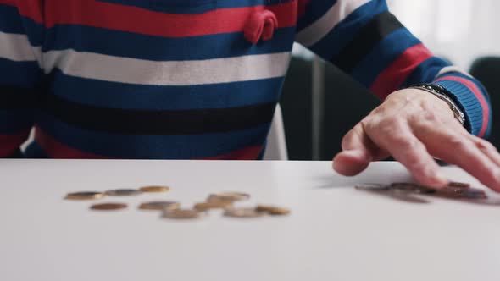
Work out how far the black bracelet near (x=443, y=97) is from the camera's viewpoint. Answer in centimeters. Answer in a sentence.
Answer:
Looking through the camera, the black bracelet near (x=443, y=97) is about 71.3 centimeters away.
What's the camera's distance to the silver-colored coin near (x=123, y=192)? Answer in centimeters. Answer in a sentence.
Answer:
The estimated depth of the silver-colored coin near (x=123, y=192) from the camera is 54.1 centimeters.
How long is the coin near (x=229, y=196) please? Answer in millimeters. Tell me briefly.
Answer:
Along its longest axis, the coin near (x=229, y=196) measures 27 millimeters.
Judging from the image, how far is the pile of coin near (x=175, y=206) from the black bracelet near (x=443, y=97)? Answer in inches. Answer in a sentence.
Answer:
The actual distance between the pile of coin near (x=175, y=206) and the black bracelet near (x=443, y=97) is close to 12.1 inches.
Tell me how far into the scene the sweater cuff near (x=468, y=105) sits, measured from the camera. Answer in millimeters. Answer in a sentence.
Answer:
The sweater cuff near (x=468, y=105) has a depth from the camera of 737 millimeters.
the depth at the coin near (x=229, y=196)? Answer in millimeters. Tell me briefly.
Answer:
The coin near (x=229, y=196) is at a depth of 524 millimeters.
